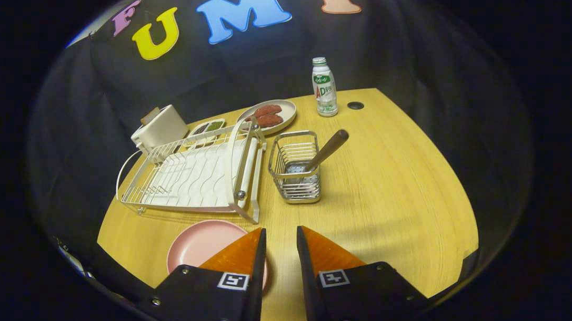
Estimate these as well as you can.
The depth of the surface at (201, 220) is 30.2cm.
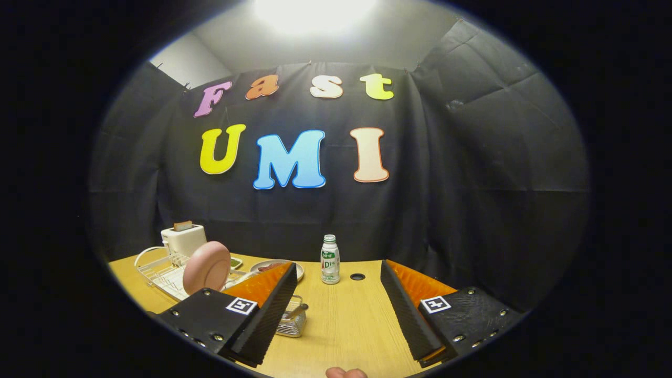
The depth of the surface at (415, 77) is 77.4cm.
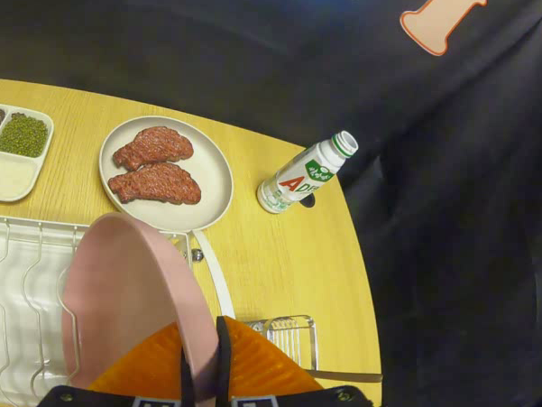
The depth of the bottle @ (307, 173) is 42.3cm.
